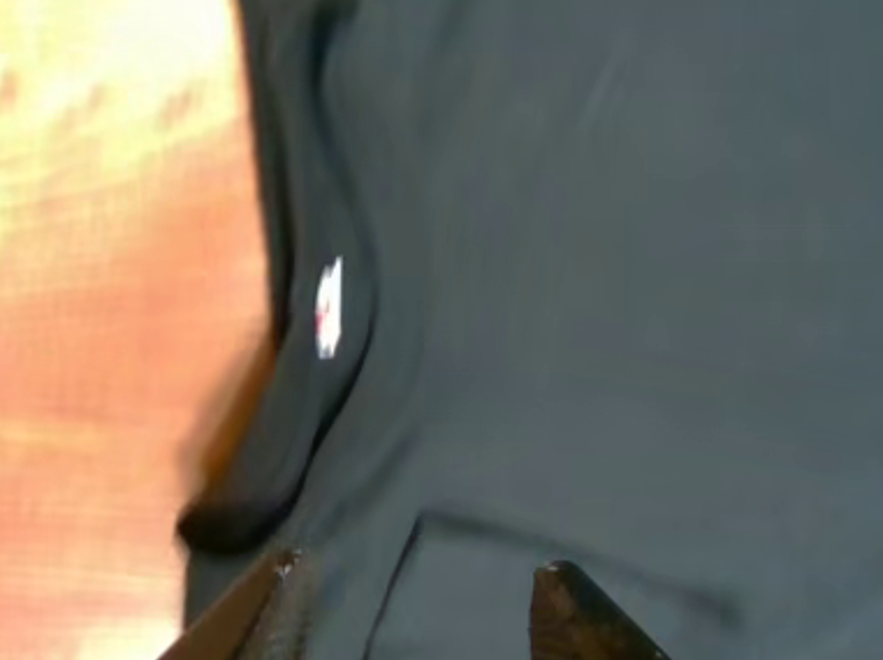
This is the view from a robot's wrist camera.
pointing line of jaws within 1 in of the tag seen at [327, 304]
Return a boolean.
false

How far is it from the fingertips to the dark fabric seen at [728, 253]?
about 9.5 in

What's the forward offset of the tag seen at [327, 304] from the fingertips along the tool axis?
about 7.2 in

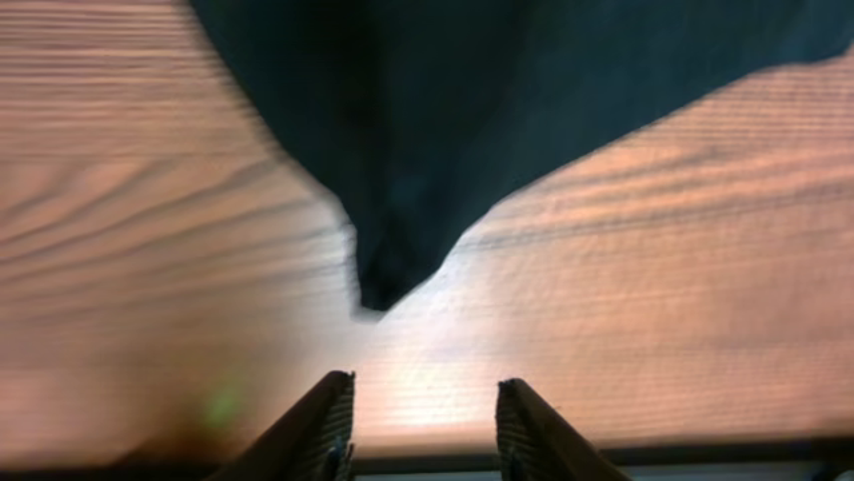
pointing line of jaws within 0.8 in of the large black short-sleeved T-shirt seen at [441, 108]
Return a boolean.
false

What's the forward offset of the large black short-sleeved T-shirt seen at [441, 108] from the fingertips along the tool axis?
about 3.7 in

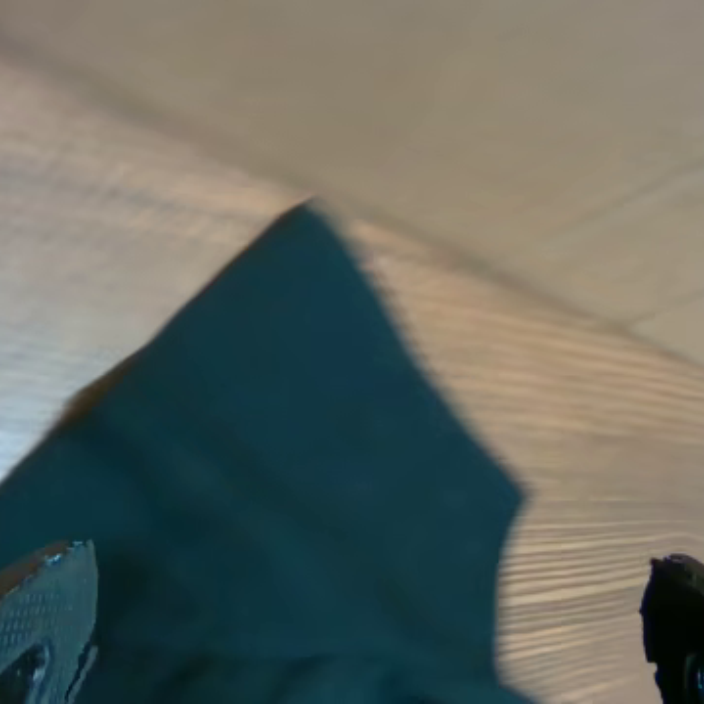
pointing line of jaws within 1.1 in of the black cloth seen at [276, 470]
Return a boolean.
false

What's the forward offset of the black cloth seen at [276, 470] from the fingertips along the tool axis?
about 3.8 in

